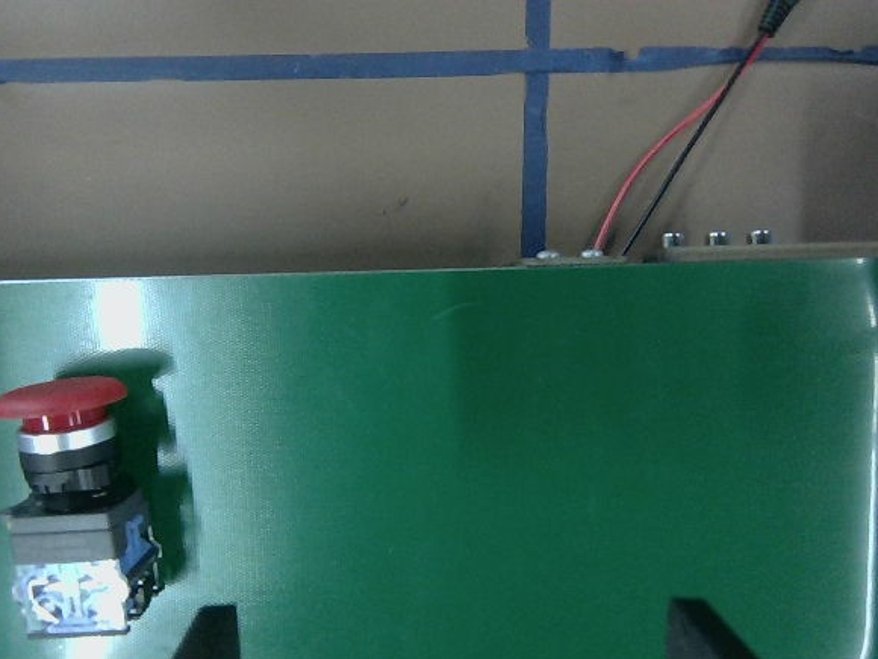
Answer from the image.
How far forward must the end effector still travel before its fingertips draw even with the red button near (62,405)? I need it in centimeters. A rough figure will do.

~7 centimeters

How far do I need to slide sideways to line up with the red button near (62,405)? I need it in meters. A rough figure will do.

0.12 meters to the left

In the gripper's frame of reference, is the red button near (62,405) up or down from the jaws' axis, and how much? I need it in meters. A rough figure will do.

0.04 meters up

